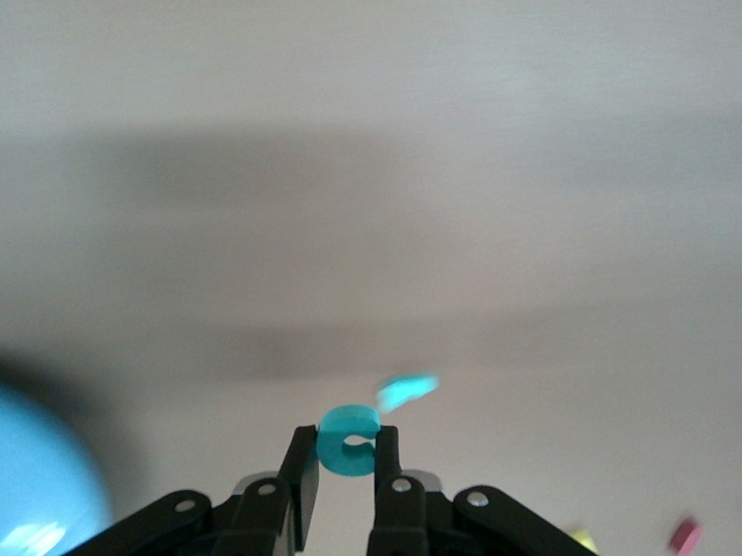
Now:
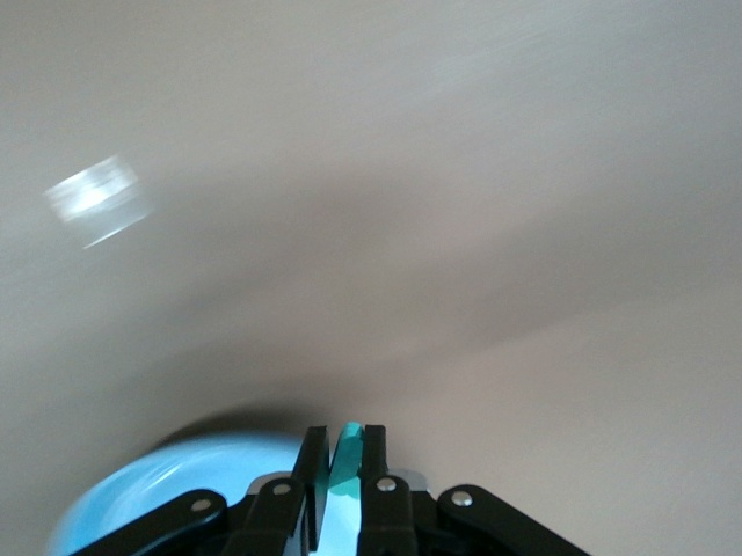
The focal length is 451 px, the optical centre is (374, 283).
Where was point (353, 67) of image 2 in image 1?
[116, 58]
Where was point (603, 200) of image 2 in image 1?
[342, 263]
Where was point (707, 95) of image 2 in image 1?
[451, 200]
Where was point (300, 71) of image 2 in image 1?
[59, 42]
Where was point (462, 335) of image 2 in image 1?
[187, 347]
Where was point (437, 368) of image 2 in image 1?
[159, 371]
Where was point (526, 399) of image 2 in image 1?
[243, 423]
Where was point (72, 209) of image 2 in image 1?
out of view
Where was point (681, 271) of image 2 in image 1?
[404, 349]
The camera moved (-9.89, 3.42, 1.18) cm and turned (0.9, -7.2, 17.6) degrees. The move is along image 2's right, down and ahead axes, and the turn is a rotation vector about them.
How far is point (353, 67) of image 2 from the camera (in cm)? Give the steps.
Same point in image 1: (116, 58)
Lens distortion: small
With the camera's turn undone = (116, 58) rotated by (-0.9, 7.2, -17.6) degrees = (138, 155)
Parallax in x = 138 - 353 = -215 px
Pixels from centre = 138 - 374 = -236 px
Depth = (focal length · move right - pixels from centre · move ahead) / parallax = (451 · (-9.89) - (-236) · 1.18) / (-215) = (-4460.39 - (-278.48)) / (-215) = -4181.91 / (-215) = 19.5 cm
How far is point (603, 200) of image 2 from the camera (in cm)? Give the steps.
Same point in image 1: (342, 263)
Lens distortion: small
With the camera's turn undone = (342, 263) rotated by (-0.9, 7.2, -17.6) degrees = (394, 272)
Parallax in x = 394 - 603 = -209 px
Pixels from centre = 394 - 374 = 20 px
Depth = (focal length · move right - pixels from centre · move ahead) / parallax = (451 · (-9.89) - 20 · 1.18) / (-209) = (-4460.39 - 23.6) / (-209) = -4483.99 / (-209) = 21.5 cm
